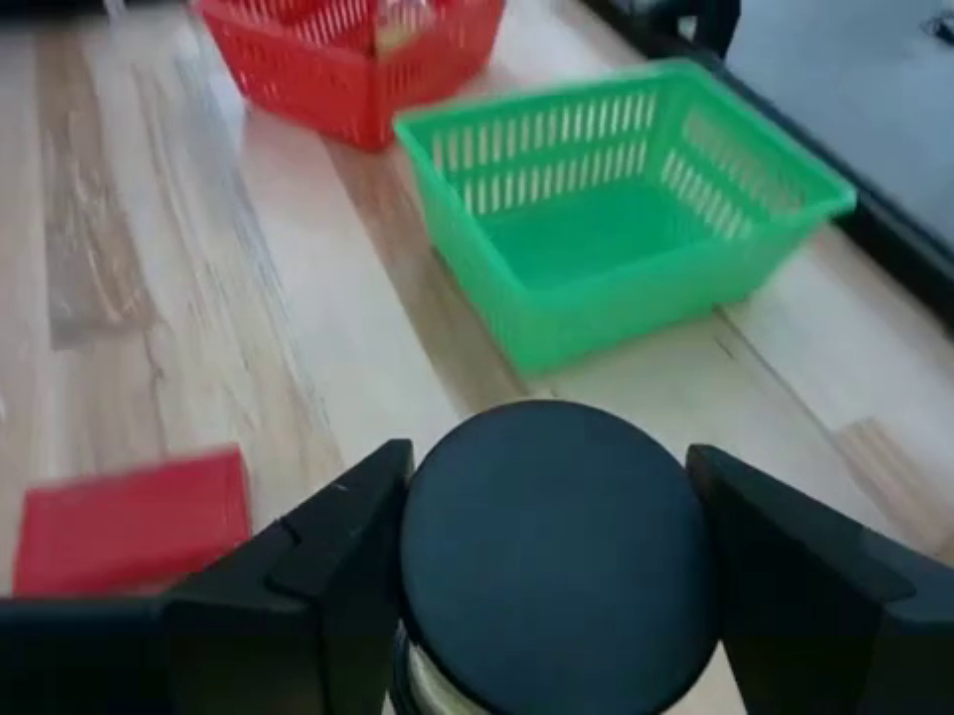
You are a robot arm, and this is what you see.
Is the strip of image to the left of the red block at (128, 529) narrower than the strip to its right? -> yes
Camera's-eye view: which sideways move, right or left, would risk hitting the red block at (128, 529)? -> left
